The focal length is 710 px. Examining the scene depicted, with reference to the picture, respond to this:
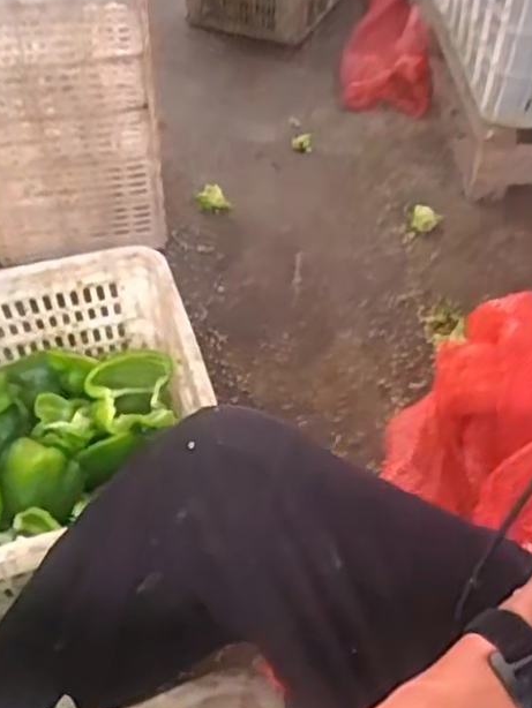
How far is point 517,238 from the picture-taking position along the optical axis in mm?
1324

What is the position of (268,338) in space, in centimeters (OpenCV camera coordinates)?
(0.3, -2.5, 113.9)

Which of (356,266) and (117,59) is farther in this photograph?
(356,266)

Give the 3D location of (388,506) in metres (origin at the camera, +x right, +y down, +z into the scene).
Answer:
(0.083, 0.103, 0.495)

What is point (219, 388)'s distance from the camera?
106.5cm

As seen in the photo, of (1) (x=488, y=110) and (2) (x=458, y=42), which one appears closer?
(1) (x=488, y=110)

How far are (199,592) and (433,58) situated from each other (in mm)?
1512

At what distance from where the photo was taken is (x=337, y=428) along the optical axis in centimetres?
102.6

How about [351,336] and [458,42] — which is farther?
[458,42]

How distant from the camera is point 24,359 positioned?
2.949 ft

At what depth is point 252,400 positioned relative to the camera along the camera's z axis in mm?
1057

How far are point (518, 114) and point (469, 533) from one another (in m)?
1.010

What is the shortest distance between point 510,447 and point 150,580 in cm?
51.5

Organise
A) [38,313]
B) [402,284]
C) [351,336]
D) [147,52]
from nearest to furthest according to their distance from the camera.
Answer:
[38,313] → [147,52] → [351,336] → [402,284]

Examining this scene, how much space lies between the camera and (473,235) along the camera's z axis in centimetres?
132.3

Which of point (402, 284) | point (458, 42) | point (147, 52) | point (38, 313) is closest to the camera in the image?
point (38, 313)

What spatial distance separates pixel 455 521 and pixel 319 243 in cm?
87.1

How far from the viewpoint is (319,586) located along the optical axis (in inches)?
17.71

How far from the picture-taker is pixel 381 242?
1.325 meters

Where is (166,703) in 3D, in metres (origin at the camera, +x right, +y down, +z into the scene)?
(-0.073, 0.255, 0.535)

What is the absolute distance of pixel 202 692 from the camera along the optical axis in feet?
1.764

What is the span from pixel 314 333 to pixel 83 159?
465mm

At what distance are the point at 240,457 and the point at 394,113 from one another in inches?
54.66
